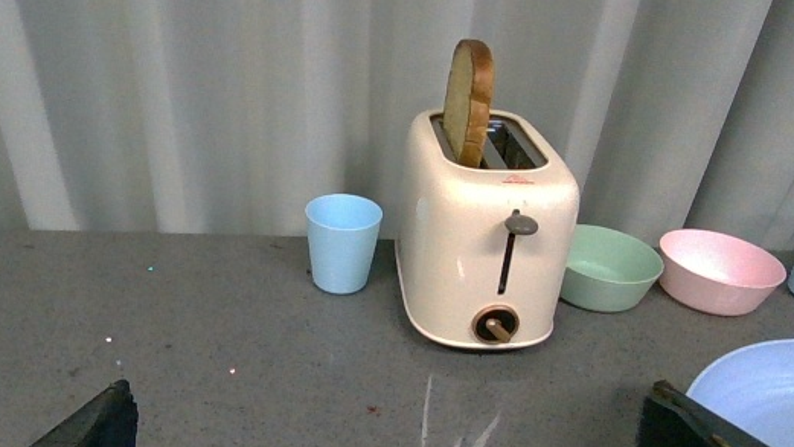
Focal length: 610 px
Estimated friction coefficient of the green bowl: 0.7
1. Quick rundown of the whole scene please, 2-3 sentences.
A cream toaster with a slice of bread sticking out of its top stands on a dark grey surface in front of a pale grey curtain. A light blue cup is to its left, with a green bowl and a pink bowl to its right. A pale blue plate is partly in view at the right edge, and dark gripper fingers show at the bottom corners.
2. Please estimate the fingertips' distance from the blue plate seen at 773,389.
428 millimetres
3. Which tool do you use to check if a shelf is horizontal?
A spirit level
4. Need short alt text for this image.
Toaster with bread, cup and bowls on dark surface
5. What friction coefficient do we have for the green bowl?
The green bowl's estimated friction coefficient is 0.7.
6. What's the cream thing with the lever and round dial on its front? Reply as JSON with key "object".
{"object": "toaster"}
